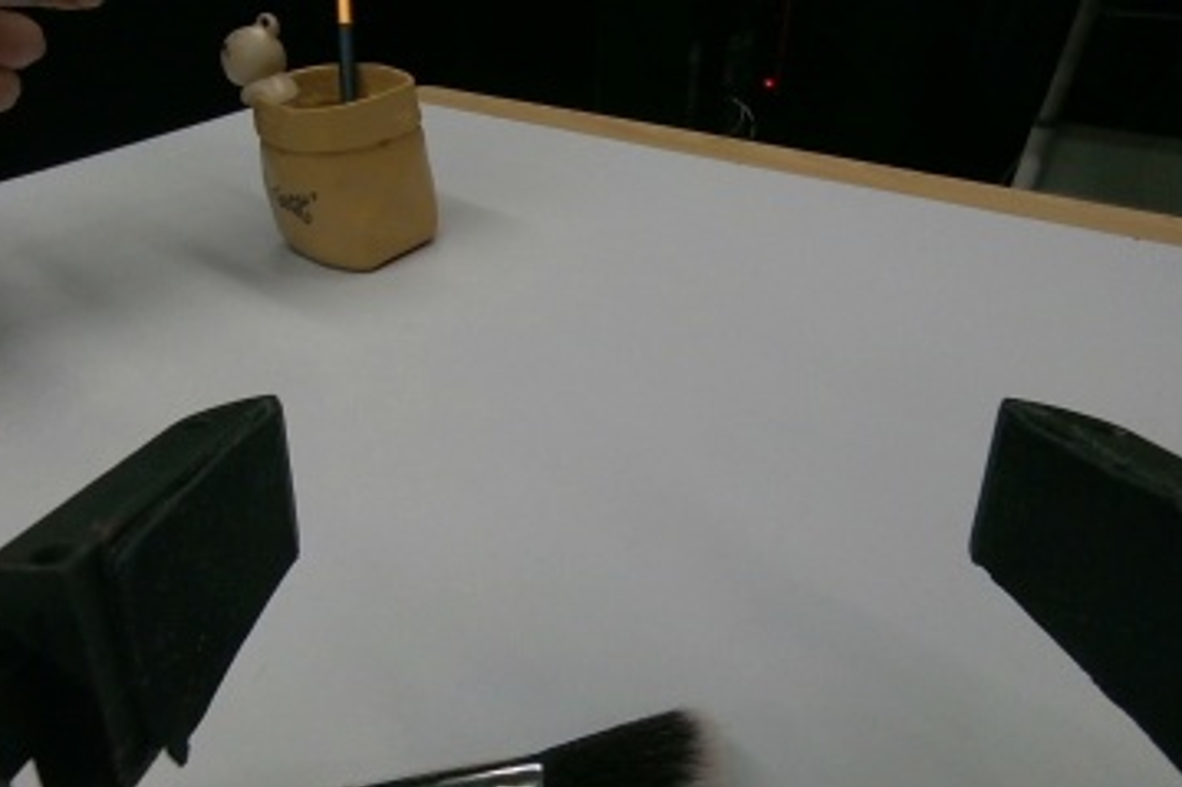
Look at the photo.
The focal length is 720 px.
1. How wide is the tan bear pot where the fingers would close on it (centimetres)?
7.7
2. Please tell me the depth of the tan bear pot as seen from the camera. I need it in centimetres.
30.9
